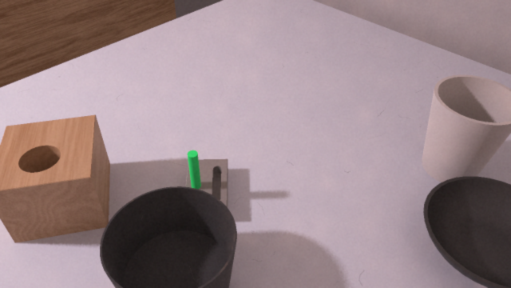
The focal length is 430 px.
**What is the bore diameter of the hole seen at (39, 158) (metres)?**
0.030

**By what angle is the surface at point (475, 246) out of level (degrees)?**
0

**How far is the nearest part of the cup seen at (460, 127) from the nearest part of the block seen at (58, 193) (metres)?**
0.277

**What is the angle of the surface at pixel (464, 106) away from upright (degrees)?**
8

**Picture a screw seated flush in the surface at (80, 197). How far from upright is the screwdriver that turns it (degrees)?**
90

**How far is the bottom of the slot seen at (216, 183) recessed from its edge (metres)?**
0.009

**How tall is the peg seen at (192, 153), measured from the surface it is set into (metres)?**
0.037

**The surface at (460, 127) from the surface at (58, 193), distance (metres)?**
0.312

